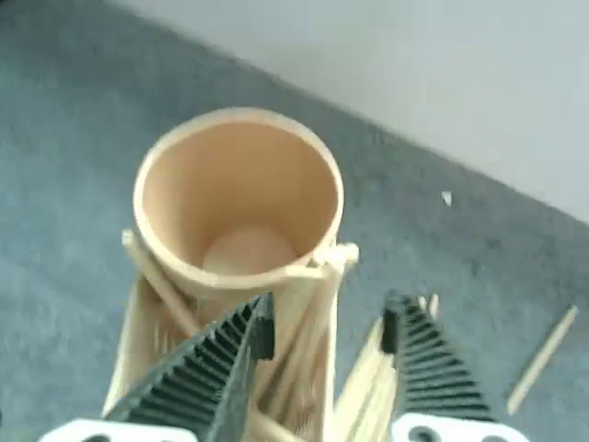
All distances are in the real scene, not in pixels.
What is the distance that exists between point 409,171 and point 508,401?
0.669 ft

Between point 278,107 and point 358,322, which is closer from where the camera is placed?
point 358,322

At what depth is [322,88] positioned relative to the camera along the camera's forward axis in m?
0.425

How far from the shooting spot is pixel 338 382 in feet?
0.970

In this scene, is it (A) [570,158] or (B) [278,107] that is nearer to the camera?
(A) [570,158]

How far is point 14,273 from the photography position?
1.044 feet

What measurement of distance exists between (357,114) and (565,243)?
0.734 ft

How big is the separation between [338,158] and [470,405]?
0.327 metres

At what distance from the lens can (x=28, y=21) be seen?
1.537ft

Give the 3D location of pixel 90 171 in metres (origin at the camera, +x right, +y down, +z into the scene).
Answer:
(-0.190, -0.044, 0.370)

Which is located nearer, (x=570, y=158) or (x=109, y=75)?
(x=570, y=158)

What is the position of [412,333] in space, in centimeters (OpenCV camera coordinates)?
(2.6, 2.8, 10.2)

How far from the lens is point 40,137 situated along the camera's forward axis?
1.264 feet

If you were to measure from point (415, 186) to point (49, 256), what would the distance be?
0.313 meters

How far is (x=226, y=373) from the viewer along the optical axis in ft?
0.312

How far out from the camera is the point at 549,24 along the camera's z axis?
0.879 feet

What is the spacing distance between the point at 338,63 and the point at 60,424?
1.178ft

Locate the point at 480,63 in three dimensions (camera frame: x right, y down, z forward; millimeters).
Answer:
(132, -119, 314)

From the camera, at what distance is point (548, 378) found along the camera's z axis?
1.010 feet

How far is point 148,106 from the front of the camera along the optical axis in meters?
0.413

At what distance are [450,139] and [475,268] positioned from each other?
12.0cm
